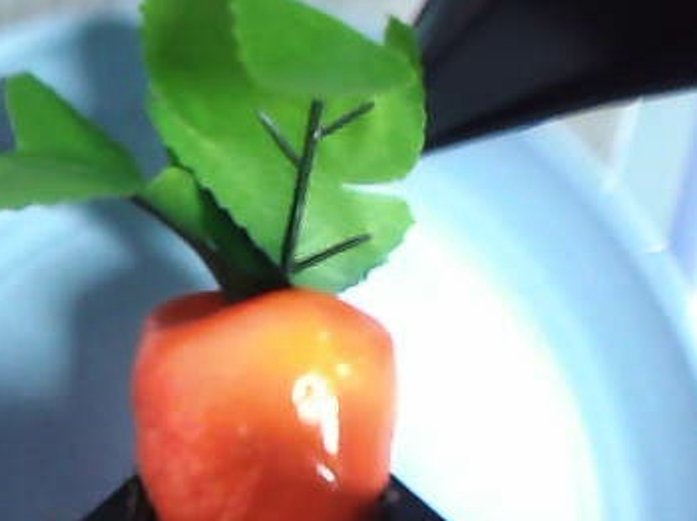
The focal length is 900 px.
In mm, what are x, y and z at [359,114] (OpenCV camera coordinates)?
(1, -19, 121)

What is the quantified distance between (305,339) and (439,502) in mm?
142

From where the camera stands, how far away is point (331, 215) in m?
0.122

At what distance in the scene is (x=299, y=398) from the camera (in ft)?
0.345

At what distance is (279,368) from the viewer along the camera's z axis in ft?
0.347

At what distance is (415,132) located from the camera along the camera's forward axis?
0.412 ft

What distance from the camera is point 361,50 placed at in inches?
4.79

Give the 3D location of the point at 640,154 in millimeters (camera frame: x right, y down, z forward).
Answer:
(96, -35, 314)

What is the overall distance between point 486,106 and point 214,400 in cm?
6.4

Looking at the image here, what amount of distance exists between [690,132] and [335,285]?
0.235 metres

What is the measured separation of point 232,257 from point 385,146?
1.01 inches

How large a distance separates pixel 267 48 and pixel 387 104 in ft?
0.057

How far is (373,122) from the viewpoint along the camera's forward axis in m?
0.122

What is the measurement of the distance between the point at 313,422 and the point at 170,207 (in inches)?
1.44

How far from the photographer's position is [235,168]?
11.8 cm

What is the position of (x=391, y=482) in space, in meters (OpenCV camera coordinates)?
(0.006, 0.031, 0.126)

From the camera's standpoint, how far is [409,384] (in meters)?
0.243

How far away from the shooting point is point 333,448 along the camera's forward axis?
10.7 cm
